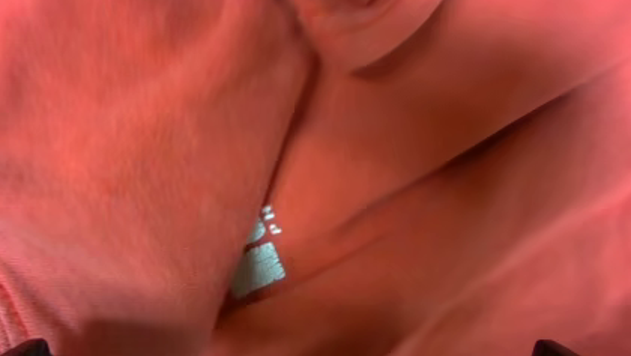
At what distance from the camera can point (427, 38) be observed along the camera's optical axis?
132 mm

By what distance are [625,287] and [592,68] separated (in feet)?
0.214

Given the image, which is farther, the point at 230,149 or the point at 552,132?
the point at 552,132

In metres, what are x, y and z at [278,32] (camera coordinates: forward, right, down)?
(0.114, -0.009, -0.034)

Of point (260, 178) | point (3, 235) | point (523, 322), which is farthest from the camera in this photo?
point (523, 322)

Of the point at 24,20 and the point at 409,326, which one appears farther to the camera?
the point at 409,326

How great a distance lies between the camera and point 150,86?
102 mm

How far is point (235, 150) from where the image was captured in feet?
0.356

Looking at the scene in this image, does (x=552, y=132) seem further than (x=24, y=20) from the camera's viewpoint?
Yes

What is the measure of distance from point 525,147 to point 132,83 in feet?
0.342

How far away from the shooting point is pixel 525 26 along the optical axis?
138 millimetres

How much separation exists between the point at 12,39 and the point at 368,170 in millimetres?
84

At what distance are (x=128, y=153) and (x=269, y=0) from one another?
47mm

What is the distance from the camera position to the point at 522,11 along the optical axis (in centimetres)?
13.7

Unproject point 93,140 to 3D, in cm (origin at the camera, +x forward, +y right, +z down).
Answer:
(9.7, -4.5, -0.8)

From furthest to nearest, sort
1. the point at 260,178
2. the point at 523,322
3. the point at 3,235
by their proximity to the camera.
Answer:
the point at 523,322
the point at 260,178
the point at 3,235

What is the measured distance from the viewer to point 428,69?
133mm

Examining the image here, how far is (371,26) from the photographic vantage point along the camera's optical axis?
0.123 m

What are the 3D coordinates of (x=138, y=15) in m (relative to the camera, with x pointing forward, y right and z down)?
(0.102, -0.037, -0.034)

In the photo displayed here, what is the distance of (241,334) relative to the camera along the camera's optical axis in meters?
0.116

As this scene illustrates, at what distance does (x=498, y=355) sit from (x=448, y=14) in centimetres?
9.3

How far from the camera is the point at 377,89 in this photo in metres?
0.129

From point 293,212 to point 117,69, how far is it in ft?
0.168
